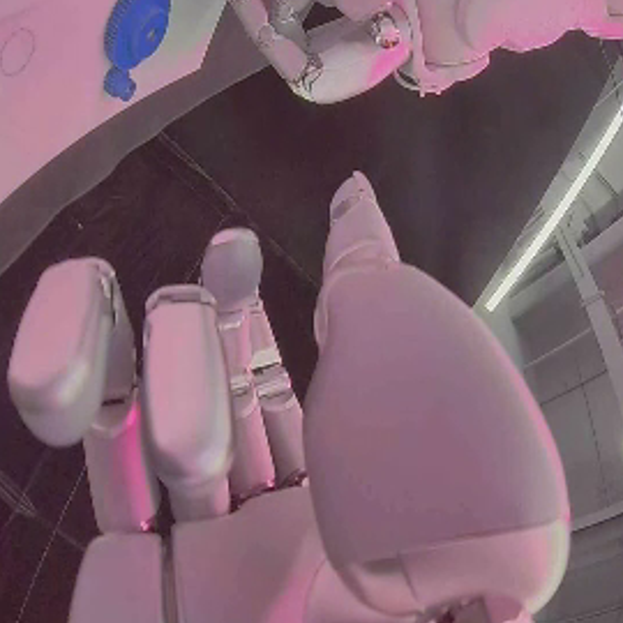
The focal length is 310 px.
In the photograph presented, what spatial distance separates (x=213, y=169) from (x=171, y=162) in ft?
0.500

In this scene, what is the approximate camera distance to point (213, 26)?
0.294 metres

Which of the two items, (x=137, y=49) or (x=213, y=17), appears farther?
(x=213, y=17)

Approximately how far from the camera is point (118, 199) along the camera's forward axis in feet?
2.312

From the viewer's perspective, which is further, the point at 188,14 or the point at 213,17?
the point at 213,17

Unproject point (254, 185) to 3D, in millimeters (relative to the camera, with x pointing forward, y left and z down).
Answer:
(987, 188, -329)

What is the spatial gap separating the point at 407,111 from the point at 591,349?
8.366ft

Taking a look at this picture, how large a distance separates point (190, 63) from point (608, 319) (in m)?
2.532

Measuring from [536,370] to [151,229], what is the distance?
10.390 ft

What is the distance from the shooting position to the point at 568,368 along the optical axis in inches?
86.06

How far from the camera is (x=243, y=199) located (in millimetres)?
1016

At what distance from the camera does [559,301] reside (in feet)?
7.891

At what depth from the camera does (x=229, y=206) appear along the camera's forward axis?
101.4 cm

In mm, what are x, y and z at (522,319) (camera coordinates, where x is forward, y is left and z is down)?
(2757, -2162, 82)

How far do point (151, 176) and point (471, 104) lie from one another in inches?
38.03

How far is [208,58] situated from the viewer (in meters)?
0.347

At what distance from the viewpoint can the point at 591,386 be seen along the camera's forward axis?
1.943 meters

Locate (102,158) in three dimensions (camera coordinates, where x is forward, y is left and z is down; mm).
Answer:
(264, 214, -122)

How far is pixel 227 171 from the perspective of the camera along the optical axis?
3.189ft

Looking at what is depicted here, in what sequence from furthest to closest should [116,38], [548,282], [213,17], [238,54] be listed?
1. [548,282]
2. [238,54]
3. [213,17]
4. [116,38]

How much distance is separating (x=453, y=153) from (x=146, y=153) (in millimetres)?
933

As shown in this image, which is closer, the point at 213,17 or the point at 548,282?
the point at 213,17

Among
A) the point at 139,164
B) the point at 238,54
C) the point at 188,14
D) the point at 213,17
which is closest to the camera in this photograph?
the point at 188,14
